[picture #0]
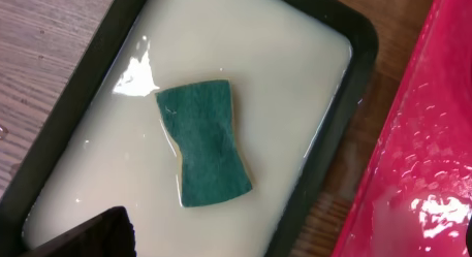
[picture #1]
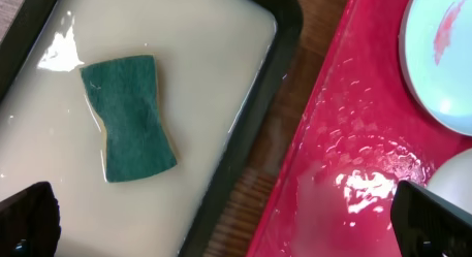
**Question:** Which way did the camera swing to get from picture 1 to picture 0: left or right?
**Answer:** left

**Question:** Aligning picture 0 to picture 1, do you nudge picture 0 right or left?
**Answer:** left

